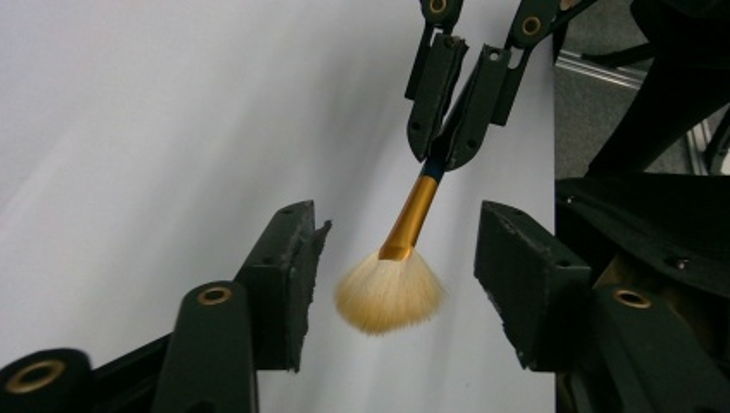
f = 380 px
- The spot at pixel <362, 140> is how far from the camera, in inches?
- 9.4 in
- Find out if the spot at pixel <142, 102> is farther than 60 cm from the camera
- no
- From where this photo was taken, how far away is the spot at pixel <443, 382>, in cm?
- 18.3 cm
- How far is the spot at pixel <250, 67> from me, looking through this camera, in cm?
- 25.5 cm
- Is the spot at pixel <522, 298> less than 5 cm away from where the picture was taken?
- no
